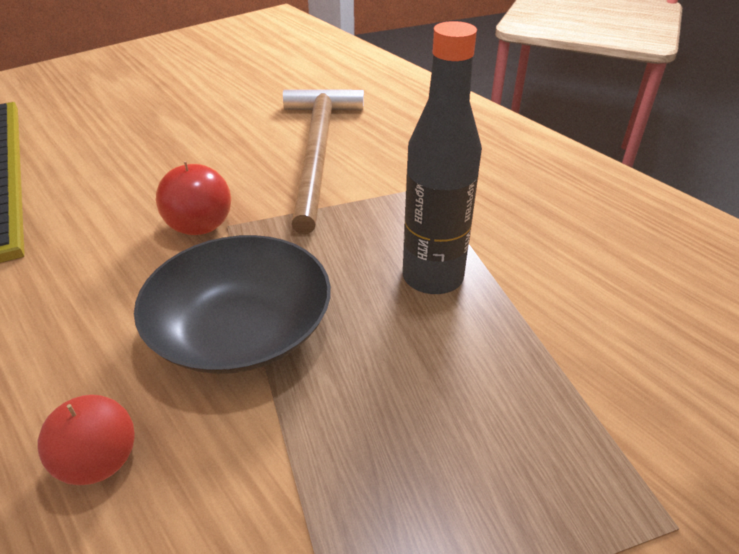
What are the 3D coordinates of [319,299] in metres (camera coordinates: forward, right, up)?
(0.516, -0.043, -0.020)

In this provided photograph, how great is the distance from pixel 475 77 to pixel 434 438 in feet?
7.237

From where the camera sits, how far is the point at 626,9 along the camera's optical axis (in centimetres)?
163.4

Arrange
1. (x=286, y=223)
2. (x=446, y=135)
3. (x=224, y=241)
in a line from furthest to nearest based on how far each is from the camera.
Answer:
(x=286, y=223) > (x=224, y=241) > (x=446, y=135)

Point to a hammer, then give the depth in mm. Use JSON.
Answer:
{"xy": [316, 146], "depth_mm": 711}

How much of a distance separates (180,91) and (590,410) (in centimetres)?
72.7

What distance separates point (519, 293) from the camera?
0.559 metres

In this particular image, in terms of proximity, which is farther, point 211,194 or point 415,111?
point 415,111

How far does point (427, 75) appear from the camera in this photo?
92.7cm

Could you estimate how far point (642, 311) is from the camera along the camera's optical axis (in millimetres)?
540

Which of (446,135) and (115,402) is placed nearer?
(115,402)

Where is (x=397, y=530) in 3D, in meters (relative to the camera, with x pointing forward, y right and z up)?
(0.389, 0.018, -0.165)

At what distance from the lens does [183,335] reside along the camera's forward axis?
50.9 centimetres

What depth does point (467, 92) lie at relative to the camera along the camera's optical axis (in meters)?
0.446

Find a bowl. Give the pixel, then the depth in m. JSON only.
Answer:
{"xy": [232, 304], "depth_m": 0.542}

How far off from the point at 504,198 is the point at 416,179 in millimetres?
222

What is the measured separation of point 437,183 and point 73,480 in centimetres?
33.4

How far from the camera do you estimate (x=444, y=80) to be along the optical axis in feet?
1.431

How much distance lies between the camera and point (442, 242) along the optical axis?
515mm
